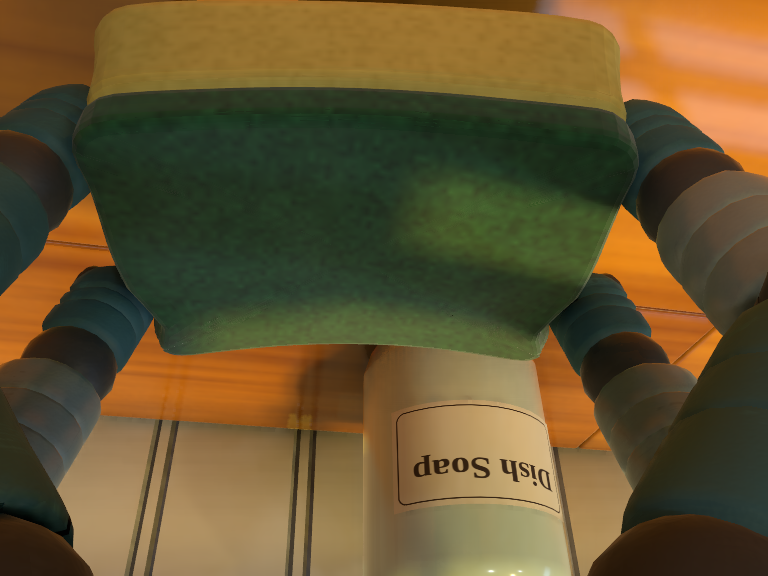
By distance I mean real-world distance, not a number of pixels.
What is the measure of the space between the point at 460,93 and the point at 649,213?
0.110 ft

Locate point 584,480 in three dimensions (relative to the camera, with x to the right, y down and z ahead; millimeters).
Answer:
(104, 100, 342)

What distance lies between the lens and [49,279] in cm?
22.3

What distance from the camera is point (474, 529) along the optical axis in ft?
0.651

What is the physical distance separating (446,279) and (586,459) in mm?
260

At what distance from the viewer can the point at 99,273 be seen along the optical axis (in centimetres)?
12.9

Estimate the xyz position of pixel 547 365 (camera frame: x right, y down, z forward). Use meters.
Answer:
(0.068, 0.032, 0.276)

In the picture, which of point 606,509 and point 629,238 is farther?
point 606,509

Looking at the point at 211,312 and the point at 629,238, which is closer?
the point at 211,312

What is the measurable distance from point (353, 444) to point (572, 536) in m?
0.116

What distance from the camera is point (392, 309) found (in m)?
0.136

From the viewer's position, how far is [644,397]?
0.109 metres

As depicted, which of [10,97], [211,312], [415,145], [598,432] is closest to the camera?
[415,145]

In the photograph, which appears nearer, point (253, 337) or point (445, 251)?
point (445, 251)

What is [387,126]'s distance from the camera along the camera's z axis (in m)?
0.097

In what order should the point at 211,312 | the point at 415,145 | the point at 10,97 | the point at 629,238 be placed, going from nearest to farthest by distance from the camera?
1. the point at 415,145
2. the point at 211,312
3. the point at 10,97
4. the point at 629,238

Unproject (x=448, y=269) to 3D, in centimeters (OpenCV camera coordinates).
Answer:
(1.2, -0.3, 12.3)

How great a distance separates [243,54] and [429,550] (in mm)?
153

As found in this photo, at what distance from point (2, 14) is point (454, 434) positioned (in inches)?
6.59

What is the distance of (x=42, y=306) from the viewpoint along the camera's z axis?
0.235 meters

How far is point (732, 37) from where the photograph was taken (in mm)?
152

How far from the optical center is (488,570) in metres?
0.192

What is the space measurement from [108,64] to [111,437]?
0.800 ft
